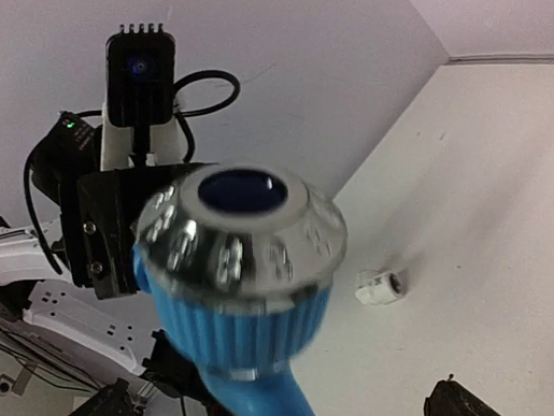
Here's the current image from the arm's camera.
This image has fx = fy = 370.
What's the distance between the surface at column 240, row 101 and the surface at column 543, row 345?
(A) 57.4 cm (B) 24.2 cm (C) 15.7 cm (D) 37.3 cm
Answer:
(A) 57.4 cm
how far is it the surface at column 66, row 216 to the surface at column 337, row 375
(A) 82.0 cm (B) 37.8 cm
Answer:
(B) 37.8 cm
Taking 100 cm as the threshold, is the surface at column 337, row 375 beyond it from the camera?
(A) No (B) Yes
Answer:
(A) No
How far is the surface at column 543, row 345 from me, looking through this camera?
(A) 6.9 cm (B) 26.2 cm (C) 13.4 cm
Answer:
(B) 26.2 cm
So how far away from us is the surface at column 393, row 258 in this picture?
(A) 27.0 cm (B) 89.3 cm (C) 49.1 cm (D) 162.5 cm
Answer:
(C) 49.1 cm
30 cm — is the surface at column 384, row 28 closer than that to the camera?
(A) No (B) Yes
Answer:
(A) No
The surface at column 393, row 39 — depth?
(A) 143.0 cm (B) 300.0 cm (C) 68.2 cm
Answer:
(C) 68.2 cm
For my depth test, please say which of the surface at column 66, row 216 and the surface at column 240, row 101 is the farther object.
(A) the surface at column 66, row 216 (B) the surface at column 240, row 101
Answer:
(B) the surface at column 240, row 101
